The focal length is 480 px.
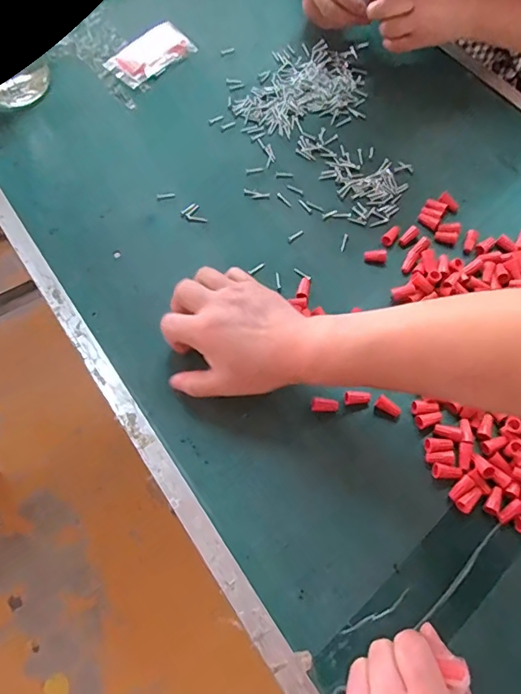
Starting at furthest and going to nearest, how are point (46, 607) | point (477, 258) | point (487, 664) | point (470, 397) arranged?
point (46, 607) > point (477, 258) > point (487, 664) > point (470, 397)

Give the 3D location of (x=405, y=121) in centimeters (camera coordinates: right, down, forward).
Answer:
(17.5, -27.2, 57.9)

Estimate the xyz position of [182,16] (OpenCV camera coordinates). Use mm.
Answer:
(-103, -441, 639)

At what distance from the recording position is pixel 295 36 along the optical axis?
0.632m

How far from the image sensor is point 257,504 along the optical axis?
40.0cm

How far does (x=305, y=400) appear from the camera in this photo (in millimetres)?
433

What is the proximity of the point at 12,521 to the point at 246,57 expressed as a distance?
1.044m

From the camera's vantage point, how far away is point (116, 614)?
40.46 inches

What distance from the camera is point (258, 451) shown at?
1.373 feet

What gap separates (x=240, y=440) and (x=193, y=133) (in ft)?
1.200

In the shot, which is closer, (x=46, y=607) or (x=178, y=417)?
(x=178, y=417)

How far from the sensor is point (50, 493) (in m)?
1.117

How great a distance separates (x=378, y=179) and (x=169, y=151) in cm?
23.9

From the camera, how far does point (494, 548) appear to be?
383 millimetres

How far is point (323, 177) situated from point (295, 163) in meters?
0.036

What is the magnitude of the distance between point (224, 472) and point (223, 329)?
123 millimetres

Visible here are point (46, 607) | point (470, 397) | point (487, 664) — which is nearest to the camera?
point (470, 397)

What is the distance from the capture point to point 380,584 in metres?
0.374

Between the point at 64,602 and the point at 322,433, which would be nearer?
the point at 322,433

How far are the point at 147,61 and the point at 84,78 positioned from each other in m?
0.082

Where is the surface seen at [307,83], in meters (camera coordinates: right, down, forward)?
(0.058, -0.326, 0.592)

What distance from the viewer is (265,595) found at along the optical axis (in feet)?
1.210

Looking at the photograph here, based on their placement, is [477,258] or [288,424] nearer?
[288,424]
